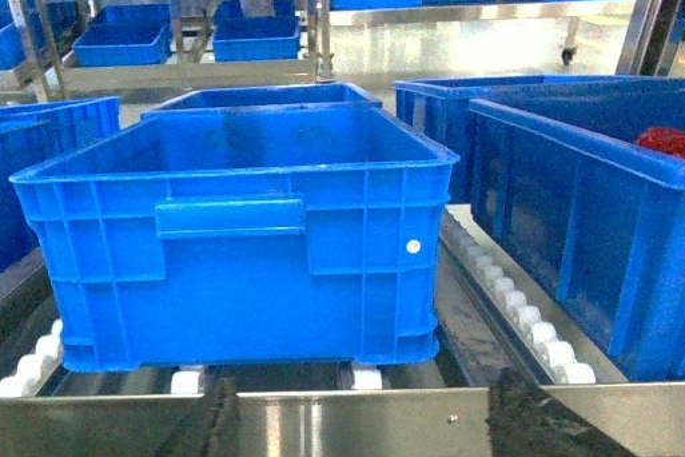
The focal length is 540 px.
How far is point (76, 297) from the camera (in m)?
0.416
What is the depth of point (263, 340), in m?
0.432
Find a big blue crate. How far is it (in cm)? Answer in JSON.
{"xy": [267, 233], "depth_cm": 36.8}
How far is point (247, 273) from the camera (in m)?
0.403
